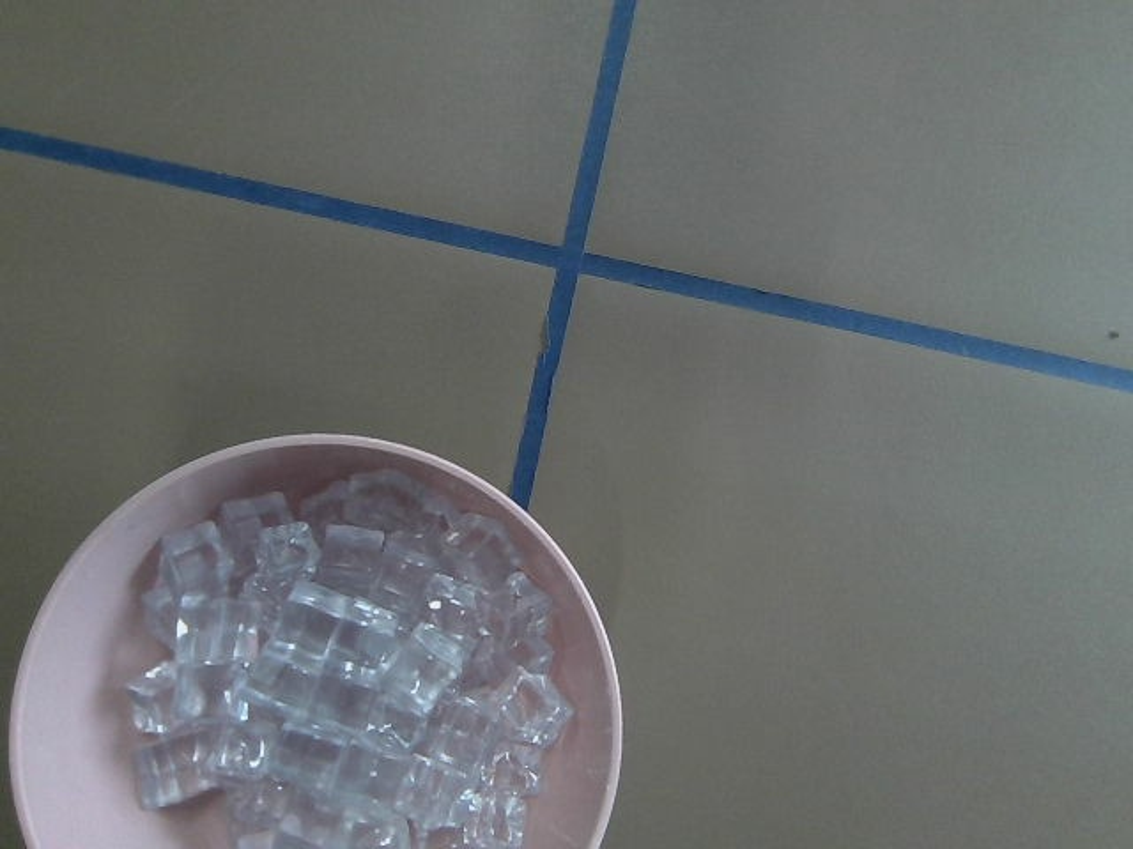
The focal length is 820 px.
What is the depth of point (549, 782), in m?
0.32
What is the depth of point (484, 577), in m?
0.33
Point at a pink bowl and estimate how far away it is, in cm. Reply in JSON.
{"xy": [73, 733], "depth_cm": 29.1}
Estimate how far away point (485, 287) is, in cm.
37.8
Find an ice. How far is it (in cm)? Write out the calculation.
Pixel: (151, 690)
Opposite edges: (150, 671), (150, 733)
Apparent size = 733 - 671 = 62 px
Physical size ≈ 2.3 cm
Depth = focal length * physical size / apparent size = 820 * 2.3 / 62 = 30.4 cm
